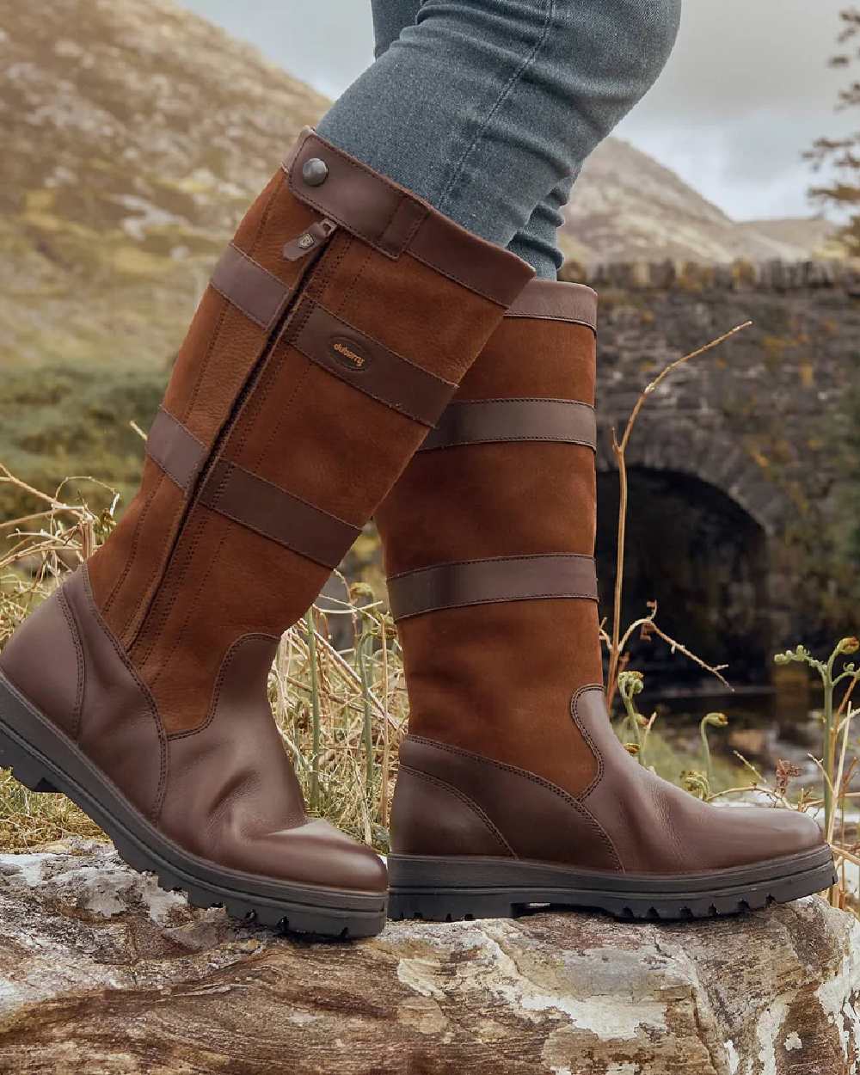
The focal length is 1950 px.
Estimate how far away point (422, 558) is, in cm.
132.4
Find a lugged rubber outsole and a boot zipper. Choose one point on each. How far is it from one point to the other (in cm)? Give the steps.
Lugged rubber outsole: at (594, 887), depth ≈ 130.2 cm
Boot zipper: at (313, 254), depth ≈ 114.7 cm
Difference in the image plane ≈ 43.9 cm
Depth difference = 130.2 - 114.7 = 15.5 cm
Straight-line distance = sqrt(difference in the image plane^2 + depth difference^2) = sqrt(43.9^2 + 15.5^2) = 46.6 cm
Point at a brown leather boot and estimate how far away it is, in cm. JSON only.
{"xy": [540, 669], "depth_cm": 130.5}
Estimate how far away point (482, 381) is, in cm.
129.6
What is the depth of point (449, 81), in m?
1.131
